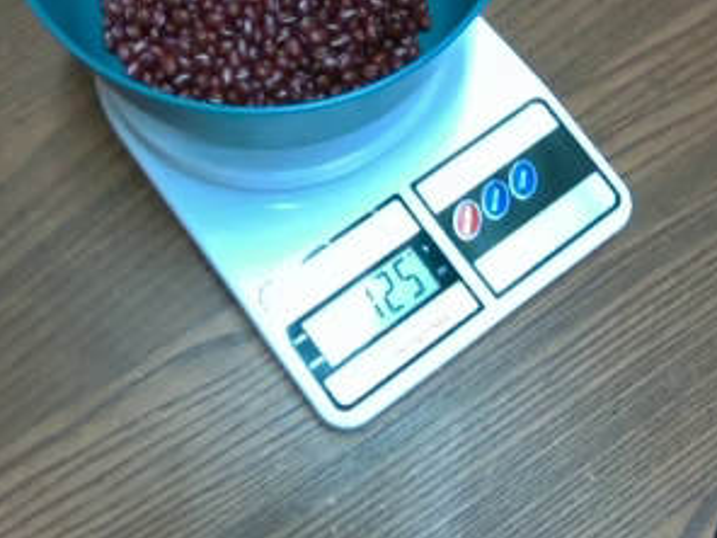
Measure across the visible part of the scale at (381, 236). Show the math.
Actual span ≈ 15.0 cm
Edges: (214, 266), (512, 54)
Span in the image = sqrt((512 - 214)^2 + (266 - 54)^2) = 366 px
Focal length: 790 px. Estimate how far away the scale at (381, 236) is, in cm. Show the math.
Depth = focal length * actual span / span in the image = 790 * 15.0 / 366 = 32.4 cm
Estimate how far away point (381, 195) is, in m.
0.306
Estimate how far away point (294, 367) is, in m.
0.289
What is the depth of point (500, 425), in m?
0.301
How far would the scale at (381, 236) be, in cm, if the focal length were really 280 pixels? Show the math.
Depth = focal length * actual span / span in the image = 280 * 15.0 / 366 = 11.5 cm
